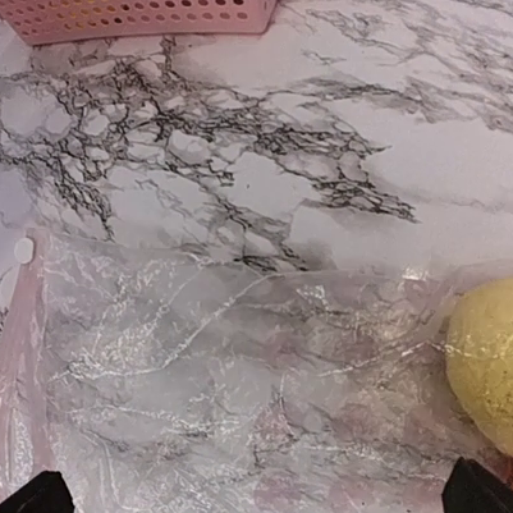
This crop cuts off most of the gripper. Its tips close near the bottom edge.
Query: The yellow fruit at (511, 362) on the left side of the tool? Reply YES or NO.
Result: NO.
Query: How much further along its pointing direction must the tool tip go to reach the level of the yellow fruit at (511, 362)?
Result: 68 mm.
